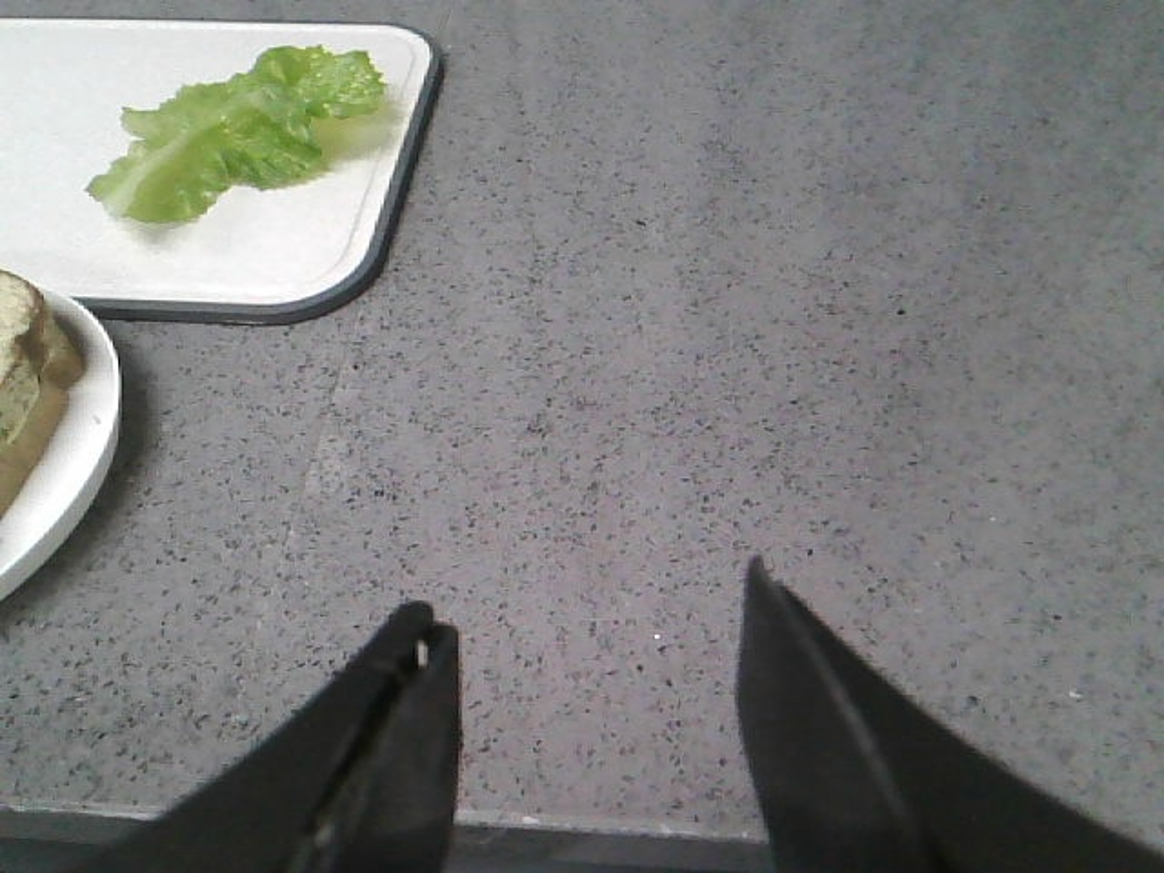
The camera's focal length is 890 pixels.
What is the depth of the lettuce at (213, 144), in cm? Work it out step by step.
Real span ~ 15.0 cm
Endpoints: (91, 195), (381, 76)
Apparent span = sqrt((381 - 91)**2 + (195 - 76)**2) = 313 px
Distance from the camera = focal length * real span / apparent span = 890 * 15.0 / 313 = 42.7 cm
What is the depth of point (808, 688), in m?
0.086
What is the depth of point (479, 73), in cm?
51.6
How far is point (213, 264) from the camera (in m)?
0.407
